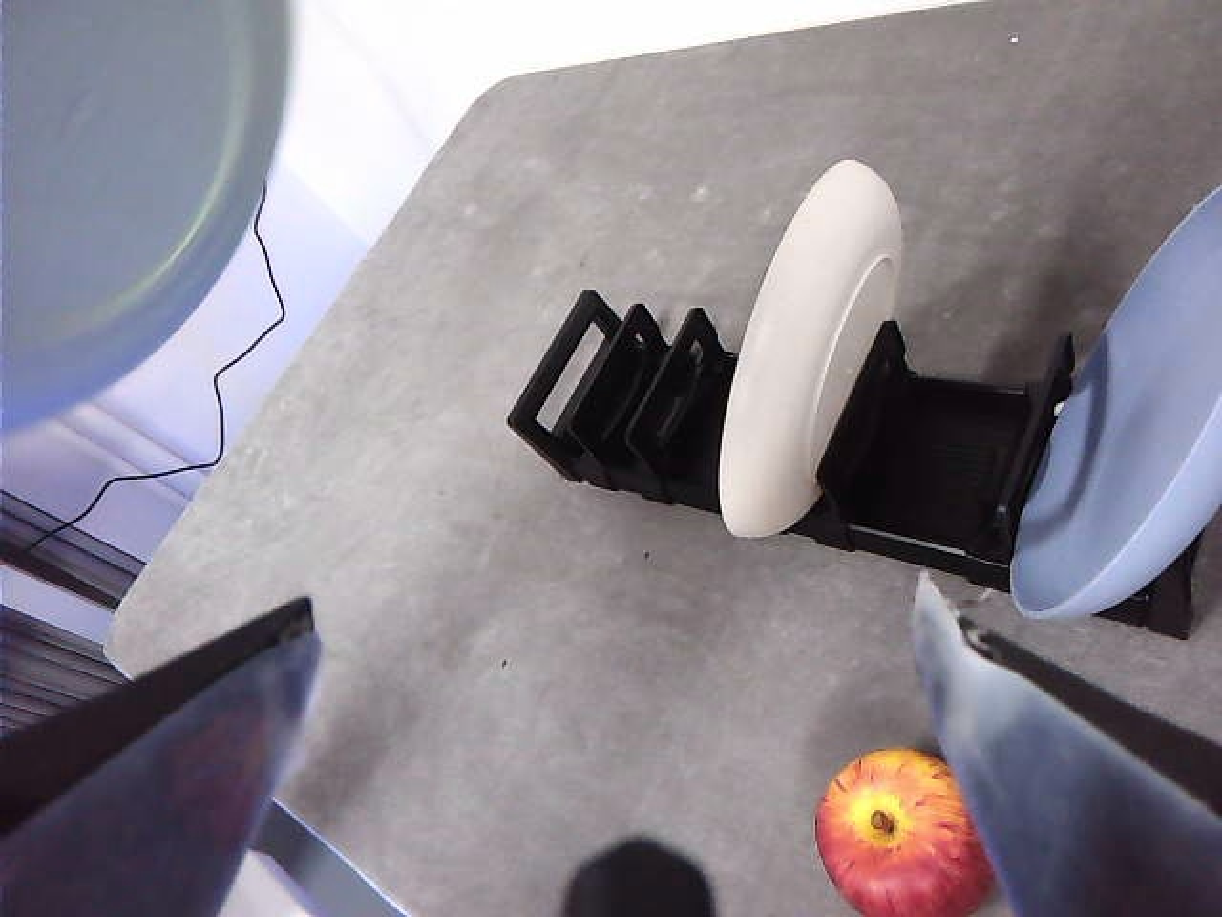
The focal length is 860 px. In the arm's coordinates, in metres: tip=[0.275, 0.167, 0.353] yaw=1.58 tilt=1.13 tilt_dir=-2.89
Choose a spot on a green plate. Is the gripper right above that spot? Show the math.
Green plate: at (117, 172)
Spot straight below the gripper: below the image
Gap right in the image ≈ -0.108 m
Gap up in the image ≈ 0.117 m
Image right, in the arm's axes = (cos(yaw), sin(yaw)) = (cos(1.58), sin(1.58)) = (-0.009, 1.000)
Image up, in the arm's axes = (-sin(yaw), cos(yaw)) = (-1.000, -0.009)
Move = gap right × image right + gap up × image up = -0.108 × (-0.009, 1.000) + 0.117 × (-1.000, -0.009) = (-0.116, -0.109) m
Goal = tip + move = (0.275, 0.167) + (-0.116, -0.109) = (0.159, 0.058) m
Length of the move = √((-0.116)² + (-0.109)²) = 0.159 m
Lined up (within 0.02 m)? 0.159 ≥ 0.02, so no
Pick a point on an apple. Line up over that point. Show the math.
Apple: at (890, 835)
Spot straight below the gripper: below the image
Gap right in the image ≈ -0.012 m
Gap up in the image ≈ 0.044 m
Image right, in the arm's axes = (cos(yaw), sin(yaw)) = (cos(1.58), sin(1.58)) = (-0.009, 1.000)
Image up, in the arm's axes = (-sin(yaw), cos(yaw)) = (-1.000, -0.009)
Move = gap right × image right + gap up × image up = -0.012 × (-0.009, 1.000) + 0.044 × (-1.000, -0.009) = (-0.044, -0.012) m
Goal = tip + move = (0.275, 0.167) + (-0.044, -0.012) = (0.231, 0.155) m
Length of the move = √((-0.044)² + (-0.012)²) = 0.046 m
Lined up before the move (within 0.02 m)? 0.046 ≥ 0.02, so no
